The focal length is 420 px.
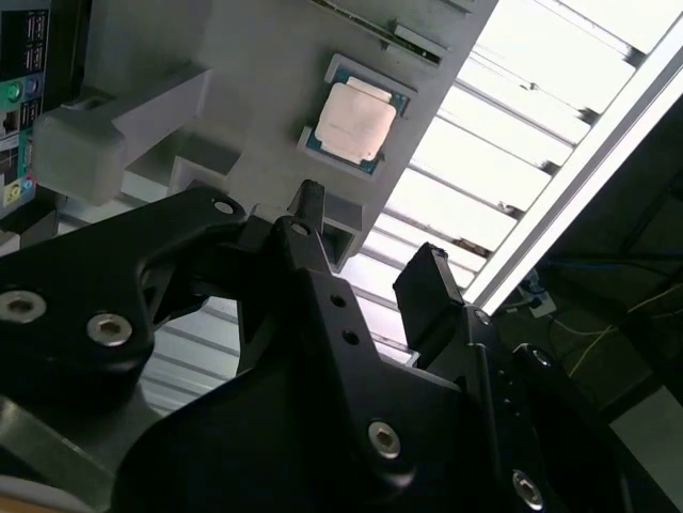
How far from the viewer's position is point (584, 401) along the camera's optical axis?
0.337 ft

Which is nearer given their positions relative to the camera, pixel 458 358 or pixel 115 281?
pixel 115 281

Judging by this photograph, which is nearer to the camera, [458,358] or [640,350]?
[458,358]

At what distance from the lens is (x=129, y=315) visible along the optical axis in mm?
67

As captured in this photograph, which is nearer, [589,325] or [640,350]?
[640,350]

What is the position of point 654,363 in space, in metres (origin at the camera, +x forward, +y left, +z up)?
(1.232, -0.929, -0.323)

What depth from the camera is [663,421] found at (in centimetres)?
147.6

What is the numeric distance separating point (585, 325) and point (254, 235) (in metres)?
1.569

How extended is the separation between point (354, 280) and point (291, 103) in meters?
0.151

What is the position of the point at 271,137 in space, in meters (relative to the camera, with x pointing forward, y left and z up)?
(0.286, 0.046, 0.079)

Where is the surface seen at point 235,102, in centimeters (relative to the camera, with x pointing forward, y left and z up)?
(27.5, 6.8, 9.9)

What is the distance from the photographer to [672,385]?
115.2cm

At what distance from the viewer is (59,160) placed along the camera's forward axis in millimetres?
153

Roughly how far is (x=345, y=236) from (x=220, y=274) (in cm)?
19.6

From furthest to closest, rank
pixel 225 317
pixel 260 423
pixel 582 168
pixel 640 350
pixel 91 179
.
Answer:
pixel 640 350, pixel 225 317, pixel 582 168, pixel 91 179, pixel 260 423

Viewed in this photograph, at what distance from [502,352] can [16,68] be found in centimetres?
28.7

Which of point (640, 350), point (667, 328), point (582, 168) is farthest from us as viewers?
point (667, 328)

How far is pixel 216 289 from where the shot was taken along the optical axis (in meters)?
0.102

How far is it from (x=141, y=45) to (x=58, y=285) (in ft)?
0.818

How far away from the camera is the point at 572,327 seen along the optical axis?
142.0 cm

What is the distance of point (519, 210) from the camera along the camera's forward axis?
0.319 meters

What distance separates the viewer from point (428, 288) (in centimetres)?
13.8

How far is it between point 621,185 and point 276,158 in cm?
117.1
